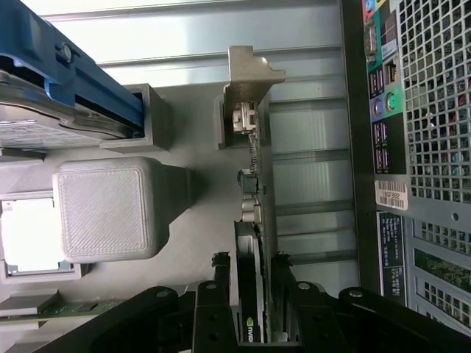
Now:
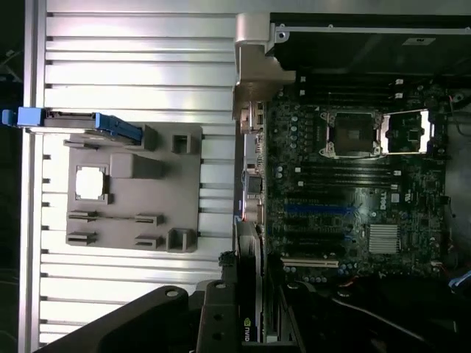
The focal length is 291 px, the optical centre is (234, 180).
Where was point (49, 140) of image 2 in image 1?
out of view
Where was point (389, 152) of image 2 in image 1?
out of view
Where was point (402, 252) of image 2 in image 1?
out of view
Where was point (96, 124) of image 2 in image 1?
out of view
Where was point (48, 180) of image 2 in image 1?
out of view
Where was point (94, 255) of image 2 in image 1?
out of view
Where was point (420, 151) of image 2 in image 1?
out of view
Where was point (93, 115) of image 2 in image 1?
out of view
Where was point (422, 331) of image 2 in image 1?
on the gripper
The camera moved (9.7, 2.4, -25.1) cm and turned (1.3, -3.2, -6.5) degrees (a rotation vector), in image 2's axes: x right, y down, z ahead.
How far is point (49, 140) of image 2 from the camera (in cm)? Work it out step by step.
In image 1: out of view, so can't triangulate
Estimated depth ≈ 48.6 cm
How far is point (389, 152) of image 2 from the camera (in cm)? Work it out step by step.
In image 1: out of view, so can't triangulate
Estimated depth ≈ 43.0 cm
